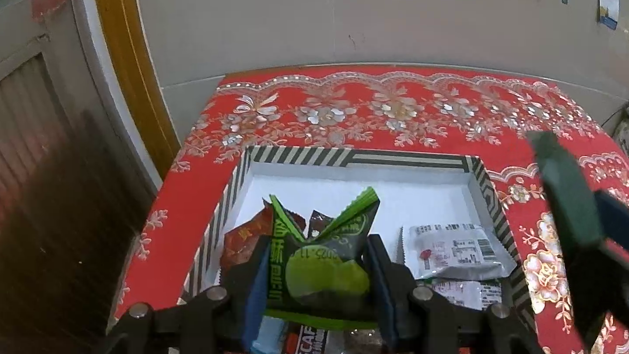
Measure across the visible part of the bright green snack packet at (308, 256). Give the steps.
True span ≈ 3.6 cm
Opposite edges: (269, 256), (362, 258)
Apparent span = √((362 − 269)² + (258 − 256)²) = 93 px
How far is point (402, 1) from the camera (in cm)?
42.1
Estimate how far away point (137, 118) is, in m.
0.442
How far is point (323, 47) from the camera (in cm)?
47.9
